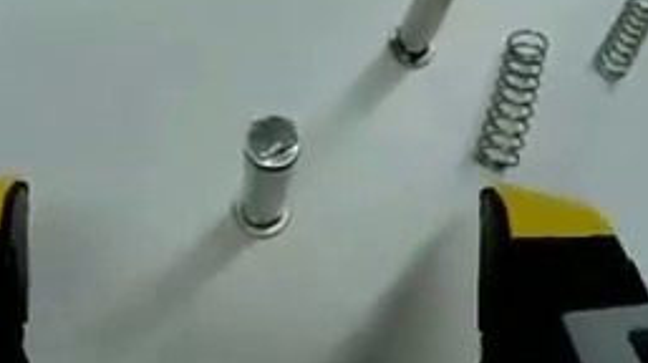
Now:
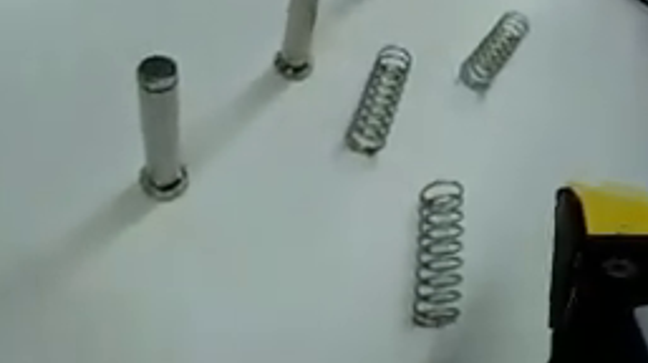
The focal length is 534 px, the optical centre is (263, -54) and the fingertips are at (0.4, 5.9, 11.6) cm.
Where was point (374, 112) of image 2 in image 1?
[506, 116]
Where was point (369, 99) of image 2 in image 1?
[501, 100]
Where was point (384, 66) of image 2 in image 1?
[518, 56]
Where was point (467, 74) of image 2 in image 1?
[601, 60]
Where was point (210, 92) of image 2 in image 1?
[317, 86]
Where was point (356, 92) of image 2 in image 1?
[484, 84]
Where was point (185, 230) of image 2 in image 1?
[289, 273]
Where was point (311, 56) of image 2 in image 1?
[432, 39]
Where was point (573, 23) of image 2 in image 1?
out of view
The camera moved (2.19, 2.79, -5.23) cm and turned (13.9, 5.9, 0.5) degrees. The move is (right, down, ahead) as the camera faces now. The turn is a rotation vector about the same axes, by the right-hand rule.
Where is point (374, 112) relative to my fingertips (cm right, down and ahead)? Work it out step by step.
In image 1: (506, 116)
Lens distortion: noticeable, but triangulation still works here
Corrected for the turn = (506, 116) rotated by (-13.9, -5.9, -0.5) degrees = (468, 260)
Shift in y = 260 − 112 = 148 px
Pixels from centre = 260 − (-54) = 314 px
Depth = (focal length × move down − pixels from centre × move ahead) ÷ shift = (534 × 2.79 − 314 × (-5.23)) ÷ 148 = (1489.86 − (-1642.22)) ÷ 148 = 3132.08 ÷ 148 = 21.2 cm
Right of the camera ≈ 4.6 cm
Down from the camera ≈ 6.9 cm
From the fingertips = (right, down, depth) − fingertips = (4.6, 6.9, 21.2) − (0.4, 5.9, 11.6) = (4.2, 1.0, 9.6) cm
Between the fingers? no
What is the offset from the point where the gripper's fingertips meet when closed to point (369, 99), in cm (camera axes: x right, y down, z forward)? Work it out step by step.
In image 1: (501, 100)
Lens distortion: noticeable, but triangulation still works here
Corrected for the turn = (501, 100) rotated by (-13.9, -5.9, -0.5) degrees = (461, 242)
Shift in y = 242 − 99 = 143 px
Pixels from centre = 242 − (-54) = 296 px
Depth = (focal length × move down − pixels from centre × move ahead) ÷ shift = (534 × 2.79 − 296 × (-5.23)) ÷ 143 = (1489.86 − (-1548.08)) ÷ 143 = 3037.94 ÷ 143 = 21.2 cm
Right of the camera ≈ 4.4 cm
Down from the camera ≈ 6.4 cm
From the fingertips = (right, down, depth) − fingertips = (4.4, 6.4, 21.2) − (0.4, 5.9, 11.6) = (4.0, 0.5, 9.6) cm
Between the fingers? no
